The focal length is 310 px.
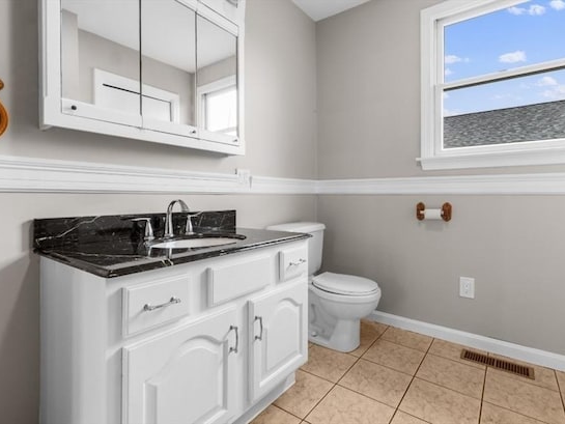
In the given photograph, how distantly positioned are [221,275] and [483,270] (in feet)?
5.62

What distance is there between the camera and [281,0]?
2254 millimetres

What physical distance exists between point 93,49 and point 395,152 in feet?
6.14

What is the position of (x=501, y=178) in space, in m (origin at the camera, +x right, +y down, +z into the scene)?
(1.34, -0.20, 1.82)

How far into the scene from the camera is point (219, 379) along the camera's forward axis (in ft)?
3.69

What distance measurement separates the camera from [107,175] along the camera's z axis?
1.33 metres

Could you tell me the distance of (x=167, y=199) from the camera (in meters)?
1.56

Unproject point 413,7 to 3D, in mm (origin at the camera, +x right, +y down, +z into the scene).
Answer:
(918, -1430, 2111)

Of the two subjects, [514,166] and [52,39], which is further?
[514,166]

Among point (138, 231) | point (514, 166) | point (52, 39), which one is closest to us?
point (52, 39)

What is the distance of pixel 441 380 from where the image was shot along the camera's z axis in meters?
1.61

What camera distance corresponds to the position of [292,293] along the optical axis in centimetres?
146

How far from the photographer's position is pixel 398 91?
220cm

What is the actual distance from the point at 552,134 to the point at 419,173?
75 cm

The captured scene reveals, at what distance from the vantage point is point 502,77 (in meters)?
1.85

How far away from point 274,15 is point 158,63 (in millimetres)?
1156

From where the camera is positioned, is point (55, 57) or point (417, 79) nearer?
point (55, 57)

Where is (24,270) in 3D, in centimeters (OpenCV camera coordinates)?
(-92, 21, 113)

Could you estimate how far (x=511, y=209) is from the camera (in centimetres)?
181

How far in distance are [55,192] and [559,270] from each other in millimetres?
2513

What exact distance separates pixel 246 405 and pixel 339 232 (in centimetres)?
155

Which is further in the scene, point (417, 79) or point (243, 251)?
point (417, 79)

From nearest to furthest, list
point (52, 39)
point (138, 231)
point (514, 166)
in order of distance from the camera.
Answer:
point (52, 39)
point (138, 231)
point (514, 166)
